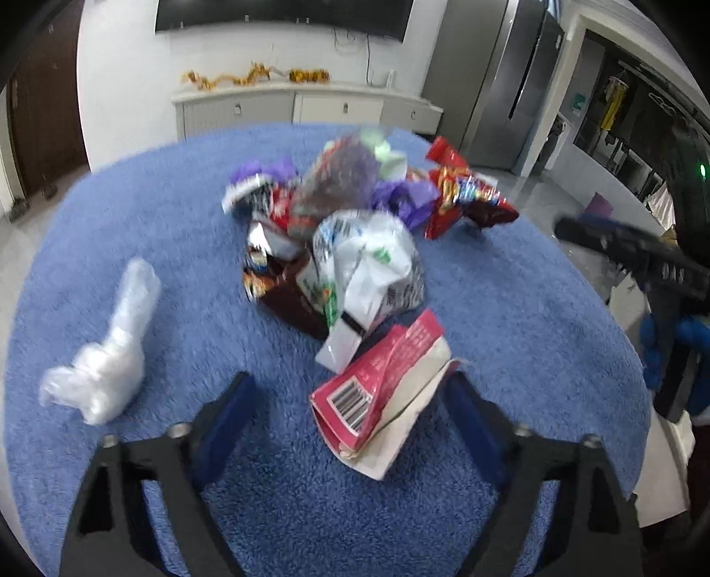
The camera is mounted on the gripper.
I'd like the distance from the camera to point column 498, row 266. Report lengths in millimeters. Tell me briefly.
From the lens, point column 498, row 266 is about 197 mm away.
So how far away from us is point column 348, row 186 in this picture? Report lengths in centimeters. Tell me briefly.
Looking through the camera, point column 348, row 186 is about 14.7 cm away.
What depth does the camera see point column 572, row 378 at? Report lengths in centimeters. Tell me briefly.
In this image, the depth of point column 572, row 378 is roughly 13.9 cm.
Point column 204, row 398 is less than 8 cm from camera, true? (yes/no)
no
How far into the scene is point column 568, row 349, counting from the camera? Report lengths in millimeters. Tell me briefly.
Measured from the camera, point column 568, row 349 is 154 mm away.
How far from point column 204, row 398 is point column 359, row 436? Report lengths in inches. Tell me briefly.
From point column 359, row 436 to point column 204, row 398 it is 2.7 in.
